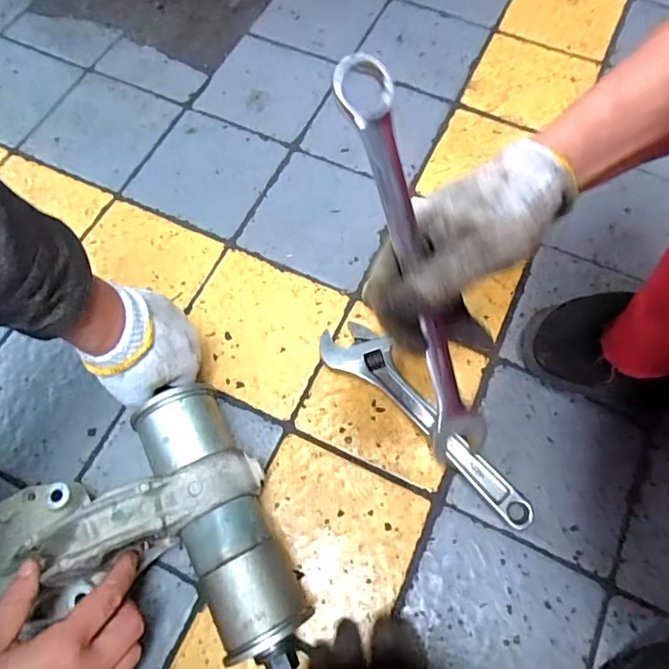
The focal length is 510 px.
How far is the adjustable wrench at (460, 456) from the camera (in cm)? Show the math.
Opposite edges: (324, 332), (533, 514)
Actual size across the line of sight ≈ 26.5 cm
Size in the image = √((533 - 324)² + (514 - 332)²) = 277 px
Distance = focal length · actual size / size in the image = 510 · 26.5 / 277 = 48.8 cm
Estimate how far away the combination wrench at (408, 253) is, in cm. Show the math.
Opposite edges: (358, 53), (471, 450)
Actual size across the line of sight ≈ 25.4 cm
Size in the image = √((471 - 358)² + (450 - 53)²) = 413 px
Distance = focal length · actual size / size in the image = 510 · 25.4 / 413 = 31.4 cm
